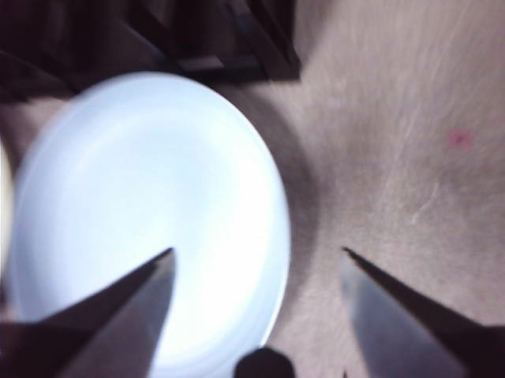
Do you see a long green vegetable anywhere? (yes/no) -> No
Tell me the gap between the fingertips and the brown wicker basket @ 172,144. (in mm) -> I can't see the brown wicker basket here.
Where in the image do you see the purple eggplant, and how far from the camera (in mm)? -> The camera can't see the purple eggplant from here.
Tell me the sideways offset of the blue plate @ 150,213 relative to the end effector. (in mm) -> 74 mm to the left
